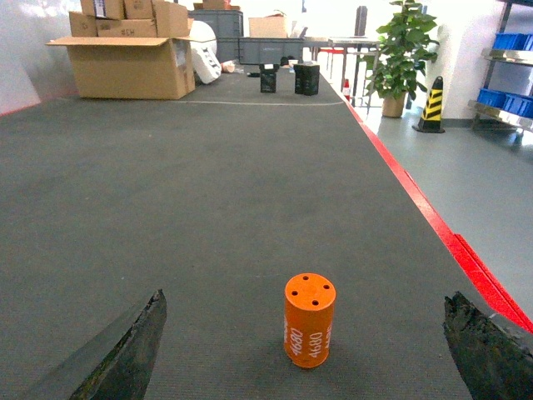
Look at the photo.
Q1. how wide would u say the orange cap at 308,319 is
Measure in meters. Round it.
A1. 0.04 m, roughly.

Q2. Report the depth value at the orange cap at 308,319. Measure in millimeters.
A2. It's 275 mm away.

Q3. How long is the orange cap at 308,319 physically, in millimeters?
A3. Looks like 88 mm.

